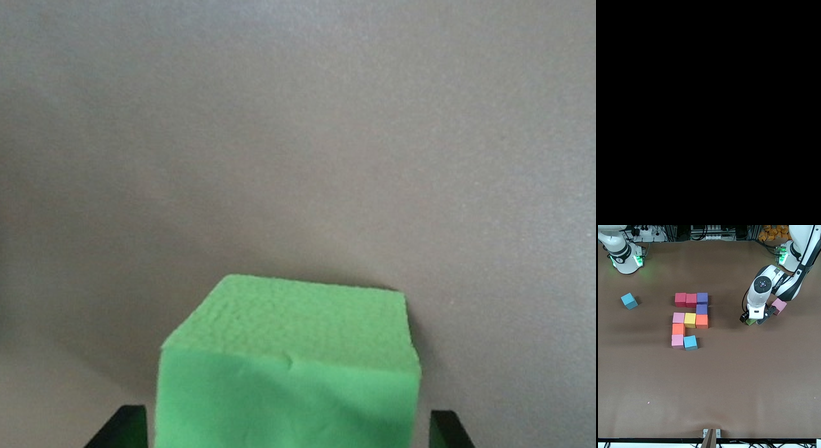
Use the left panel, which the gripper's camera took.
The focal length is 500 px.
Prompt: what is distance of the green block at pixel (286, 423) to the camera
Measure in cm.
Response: 11

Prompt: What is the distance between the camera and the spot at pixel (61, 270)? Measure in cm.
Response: 18

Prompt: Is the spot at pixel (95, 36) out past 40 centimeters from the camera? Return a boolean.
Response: False

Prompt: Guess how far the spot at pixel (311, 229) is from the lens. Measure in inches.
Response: 6

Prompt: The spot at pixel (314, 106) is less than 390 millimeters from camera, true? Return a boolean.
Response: True

